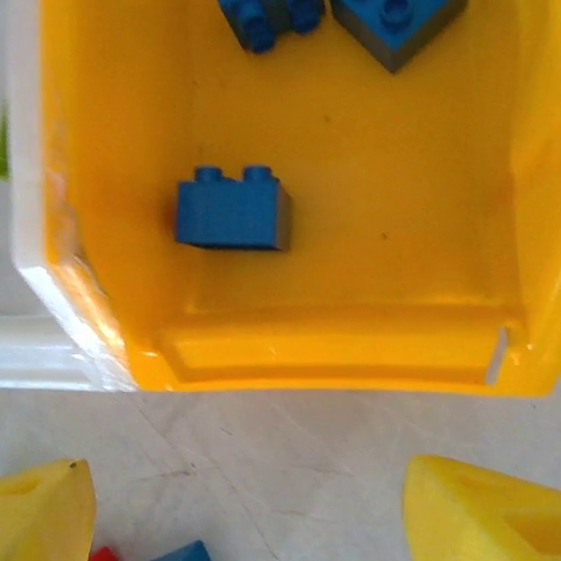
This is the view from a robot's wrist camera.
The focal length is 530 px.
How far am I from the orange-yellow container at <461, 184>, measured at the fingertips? about 12.5cm
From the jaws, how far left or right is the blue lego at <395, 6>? 4.5cm to the right
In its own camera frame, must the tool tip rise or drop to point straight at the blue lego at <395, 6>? up
